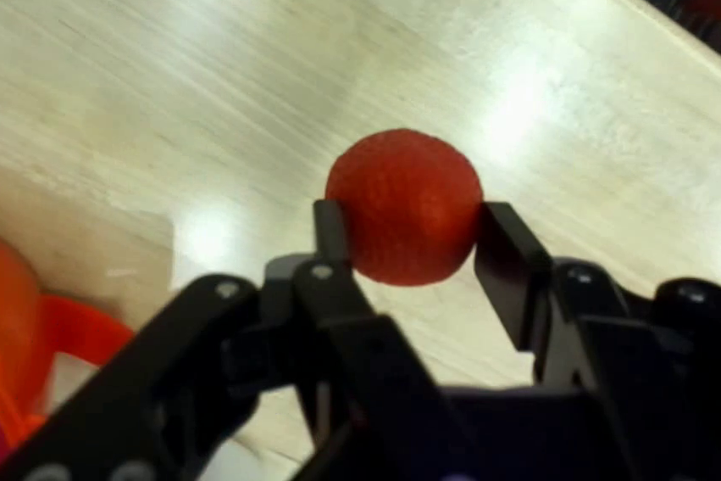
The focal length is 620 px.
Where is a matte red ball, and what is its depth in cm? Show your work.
Pixel: (406, 189)
Edge pixels: (379, 132), (440, 280)
Span in pixels = √((440 − 379)² + (280 − 132)²) = 160 px
Physical span ≈ 4.2 cm
Depth = focal length × physical span / span in pixels = 620 × 4.2 / 160 = 16.3 cm
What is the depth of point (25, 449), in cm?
8.0
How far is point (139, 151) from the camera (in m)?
0.248
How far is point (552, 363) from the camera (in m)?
0.120
